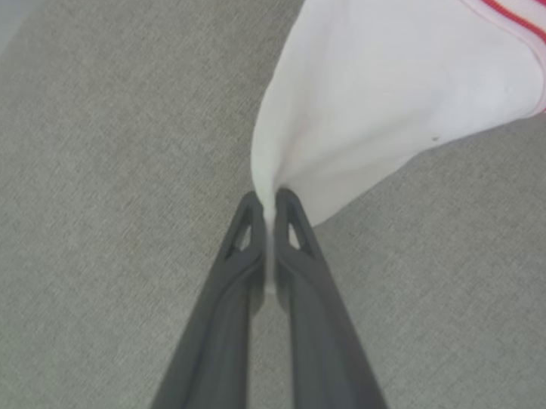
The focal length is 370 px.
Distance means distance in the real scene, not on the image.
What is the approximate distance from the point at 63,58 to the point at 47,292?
156 mm

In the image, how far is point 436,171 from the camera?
204mm

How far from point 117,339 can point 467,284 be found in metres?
0.214

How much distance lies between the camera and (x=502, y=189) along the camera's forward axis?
0.201m

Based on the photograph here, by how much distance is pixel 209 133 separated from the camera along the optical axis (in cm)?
22.2

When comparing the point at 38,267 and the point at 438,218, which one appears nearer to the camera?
the point at 438,218

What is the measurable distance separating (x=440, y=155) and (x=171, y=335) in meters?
0.192

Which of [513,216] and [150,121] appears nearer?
[513,216]

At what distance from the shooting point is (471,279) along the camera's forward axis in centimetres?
20.7

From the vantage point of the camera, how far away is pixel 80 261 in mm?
242

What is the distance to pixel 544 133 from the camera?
195 millimetres

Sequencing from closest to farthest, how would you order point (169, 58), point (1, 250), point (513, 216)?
point (513, 216)
point (169, 58)
point (1, 250)

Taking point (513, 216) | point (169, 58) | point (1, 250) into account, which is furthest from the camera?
point (1, 250)

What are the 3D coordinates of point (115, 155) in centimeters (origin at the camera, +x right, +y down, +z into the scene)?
(-10.0, -3.2, 23.4)

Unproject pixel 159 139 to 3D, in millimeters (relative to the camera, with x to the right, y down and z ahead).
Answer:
(-71, -40, 228)

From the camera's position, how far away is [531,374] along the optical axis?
0.694 feet

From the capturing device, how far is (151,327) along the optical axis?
235mm

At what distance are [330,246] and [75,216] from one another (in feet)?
0.535

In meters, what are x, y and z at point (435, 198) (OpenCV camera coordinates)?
(0.091, -0.004, 0.206)

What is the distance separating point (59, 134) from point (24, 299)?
0.113 m

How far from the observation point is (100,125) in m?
0.236

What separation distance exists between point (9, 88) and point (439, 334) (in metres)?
0.324
